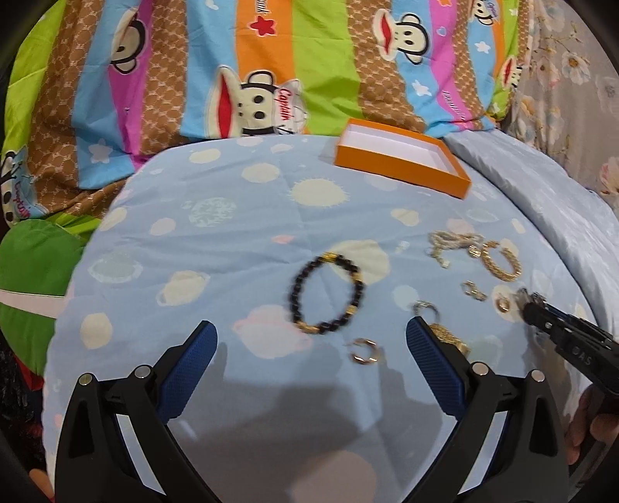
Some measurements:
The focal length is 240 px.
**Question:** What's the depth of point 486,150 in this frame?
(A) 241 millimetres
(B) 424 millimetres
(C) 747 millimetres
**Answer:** B

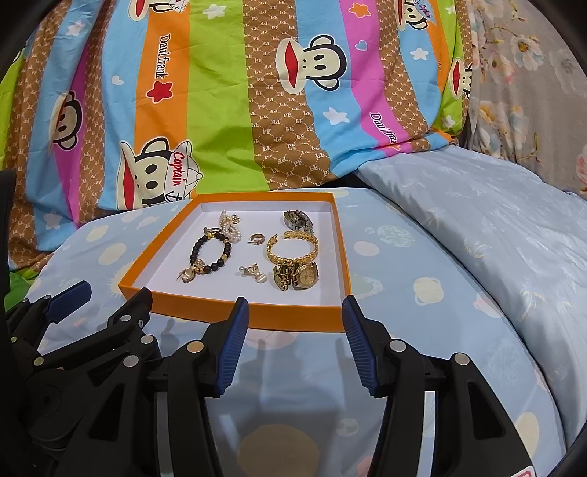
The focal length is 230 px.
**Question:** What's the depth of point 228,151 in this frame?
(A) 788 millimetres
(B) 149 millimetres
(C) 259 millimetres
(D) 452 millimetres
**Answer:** D

